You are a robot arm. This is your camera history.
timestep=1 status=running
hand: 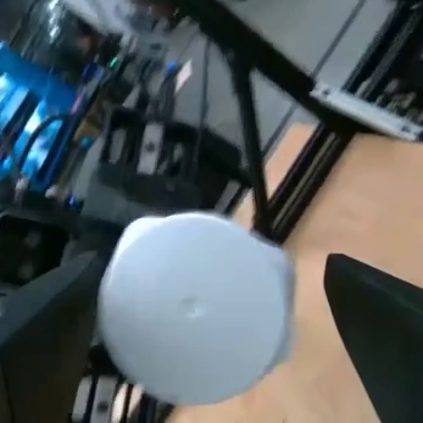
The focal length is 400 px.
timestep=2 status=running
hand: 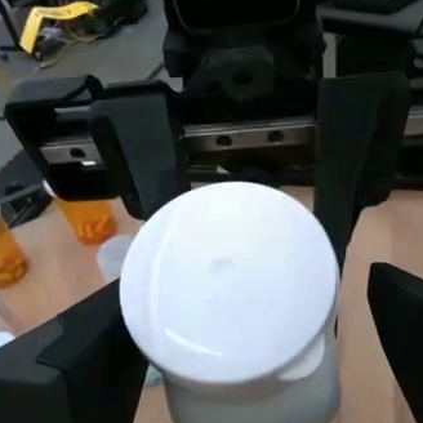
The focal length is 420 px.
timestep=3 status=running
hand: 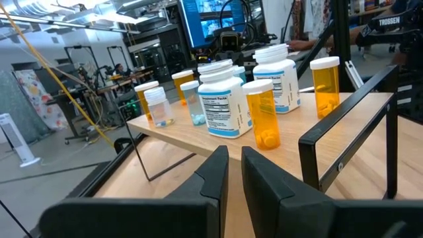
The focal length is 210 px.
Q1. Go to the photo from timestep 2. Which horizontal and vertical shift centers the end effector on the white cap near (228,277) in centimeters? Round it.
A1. Approximately 1 cm to the left and 2 cm up.

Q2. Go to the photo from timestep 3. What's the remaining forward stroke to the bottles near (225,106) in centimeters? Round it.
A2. Around 13 cm forward.

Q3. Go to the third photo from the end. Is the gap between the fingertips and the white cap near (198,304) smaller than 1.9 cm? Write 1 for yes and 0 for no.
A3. 0

